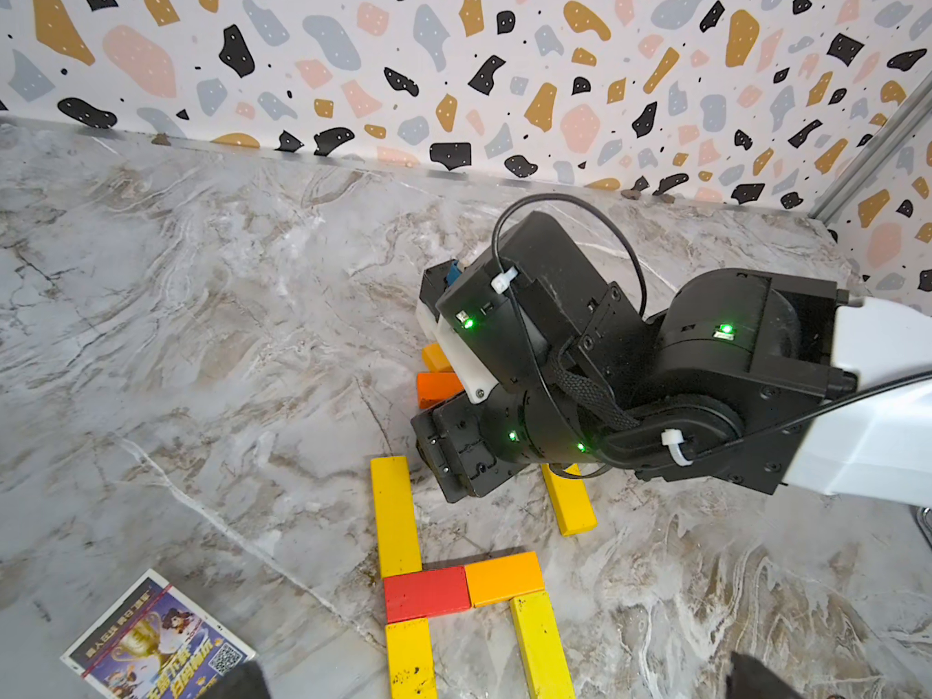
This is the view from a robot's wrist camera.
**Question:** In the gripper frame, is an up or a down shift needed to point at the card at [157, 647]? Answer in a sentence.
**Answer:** In the gripper's own frame, the vertical direction toward the card at [157, 647] is down.

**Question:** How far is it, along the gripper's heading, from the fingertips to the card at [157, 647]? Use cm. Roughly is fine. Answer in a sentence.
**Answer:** The along-axis distance from the fingertips to the card at [157, 647] works out to 13 centimeters.

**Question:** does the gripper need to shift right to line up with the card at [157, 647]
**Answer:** No.

